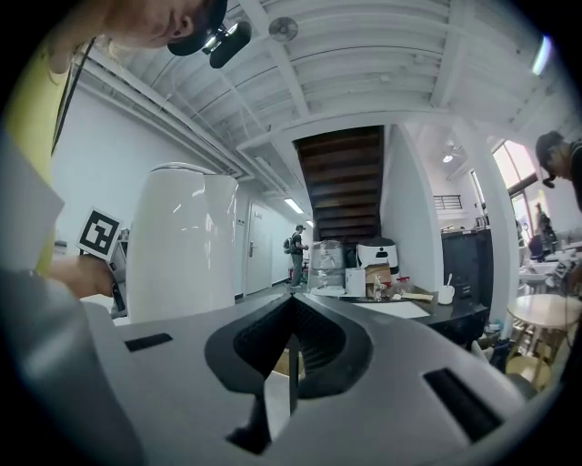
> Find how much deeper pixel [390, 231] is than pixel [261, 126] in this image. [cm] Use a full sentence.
Subtracting the depth of pixel [261, 126] from that of pixel [390, 231] gives 59 cm.
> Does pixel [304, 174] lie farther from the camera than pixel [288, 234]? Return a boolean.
False
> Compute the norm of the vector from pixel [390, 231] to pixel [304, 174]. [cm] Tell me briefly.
Going straight from pixel [390, 231] to pixel [304, 174] covers 178 cm.
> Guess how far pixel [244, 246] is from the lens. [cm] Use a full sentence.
The estimated depth of pixel [244, 246] from the camera is 274 cm.
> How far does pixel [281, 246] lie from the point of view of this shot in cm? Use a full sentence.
Seen from the camera, pixel [281, 246] lies at a depth of 434 cm.
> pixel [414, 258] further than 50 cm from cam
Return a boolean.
True
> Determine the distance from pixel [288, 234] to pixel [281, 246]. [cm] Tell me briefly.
Straight-line distance, pixel [288, 234] to pixel [281, 246]: 66 cm.
